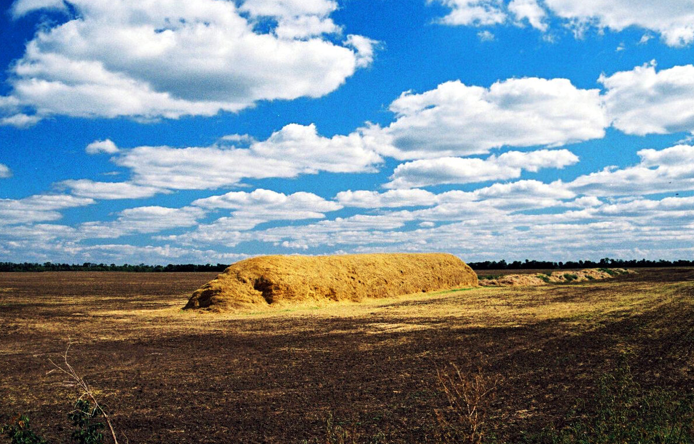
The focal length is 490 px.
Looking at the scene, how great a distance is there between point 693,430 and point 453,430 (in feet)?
10.3

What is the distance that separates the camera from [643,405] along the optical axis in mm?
7862

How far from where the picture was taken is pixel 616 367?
1069 cm

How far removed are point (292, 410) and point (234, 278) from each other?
21199 mm

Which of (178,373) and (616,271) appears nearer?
(178,373)

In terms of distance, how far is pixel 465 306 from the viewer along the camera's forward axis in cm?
2725

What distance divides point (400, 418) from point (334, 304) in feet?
78.9

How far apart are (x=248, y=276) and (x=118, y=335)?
36.9ft

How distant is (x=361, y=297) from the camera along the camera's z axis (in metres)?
34.7

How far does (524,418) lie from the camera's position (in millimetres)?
7696

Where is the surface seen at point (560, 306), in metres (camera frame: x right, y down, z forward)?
(11.03, 4.36, 25.32)

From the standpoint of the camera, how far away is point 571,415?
7.73 m

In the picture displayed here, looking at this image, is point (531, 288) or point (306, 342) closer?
point (306, 342)

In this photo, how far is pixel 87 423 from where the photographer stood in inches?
192

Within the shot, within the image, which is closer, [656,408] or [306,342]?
[656,408]

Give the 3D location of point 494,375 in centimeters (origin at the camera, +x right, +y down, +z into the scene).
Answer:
(316, 330, 1053)

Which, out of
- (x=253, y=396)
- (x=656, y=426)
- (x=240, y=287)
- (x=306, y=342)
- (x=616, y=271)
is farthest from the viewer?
(x=616, y=271)

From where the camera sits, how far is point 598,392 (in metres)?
8.76

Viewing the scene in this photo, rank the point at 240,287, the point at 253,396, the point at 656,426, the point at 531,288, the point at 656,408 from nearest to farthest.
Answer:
the point at 656,426
the point at 656,408
the point at 253,396
the point at 240,287
the point at 531,288

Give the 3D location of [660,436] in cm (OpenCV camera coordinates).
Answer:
(384, 264, 602)

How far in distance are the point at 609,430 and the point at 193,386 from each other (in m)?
7.94

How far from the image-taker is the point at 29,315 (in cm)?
2538

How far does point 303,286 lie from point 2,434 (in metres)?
23.0
